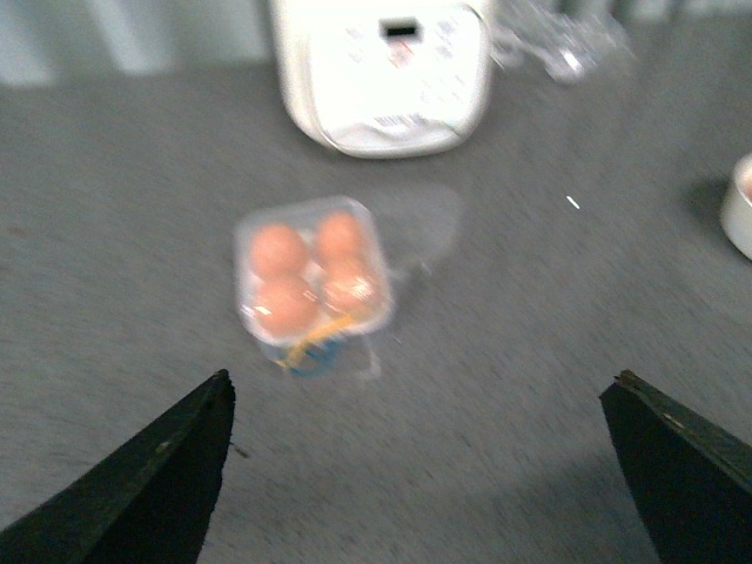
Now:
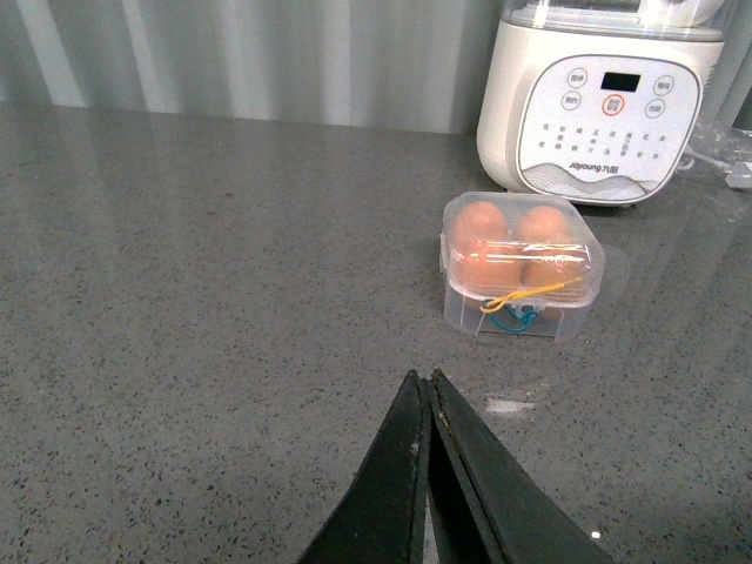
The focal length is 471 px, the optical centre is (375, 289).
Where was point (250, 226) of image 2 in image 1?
[48, 273]
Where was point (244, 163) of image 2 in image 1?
[28, 169]
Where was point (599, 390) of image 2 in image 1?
[402, 399]
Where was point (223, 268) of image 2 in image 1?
[25, 347]
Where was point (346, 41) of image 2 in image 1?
out of view
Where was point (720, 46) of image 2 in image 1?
out of view
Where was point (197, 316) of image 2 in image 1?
[5, 425]
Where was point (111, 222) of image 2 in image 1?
out of view
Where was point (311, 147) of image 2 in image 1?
[107, 120]
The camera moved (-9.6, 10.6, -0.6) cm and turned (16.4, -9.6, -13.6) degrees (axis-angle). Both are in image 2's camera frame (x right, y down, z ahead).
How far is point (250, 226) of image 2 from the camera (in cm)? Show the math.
Same point in image 1: (48, 273)
Lens distortion: small
With the camera's turn undone = (48, 273) rotated by (-16.4, 9.6, 13.6) degrees = (147, 342)
Parallax in y = 342 − 226 = 116 px
Pixels from centre = 342 − 289 = 53 px
Depth = (focal length × move down − pixels from centre × move ahead) ÷ parallax = (471 × 10.6 − 53 × (-0.6)) ÷ 116 = (4992.6 − (-31.8)) ÷ 116 = 5024.4 ÷ 116 = 43.3 cm
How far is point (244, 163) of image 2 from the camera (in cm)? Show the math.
Same point in image 1: (28, 169)
Lens distortion: small
With the camera's turn undone = (28, 169) rotated by (-16.4, 9.6, 13.6) degrees = (167, 251)
Parallax in y = 251 − 163 = 88 px
Pixels from centre = 251 − 289 = -38 px
Depth = (focal length × move down − pixels from centre × move ahead) ÷ parallax = (471 × 10.6 − (-38) × (-0.6)) ÷ 88 = (4992.6 − 22.8) ÷ 88 = 4969.8 ÷ 88 = 56.5 cm
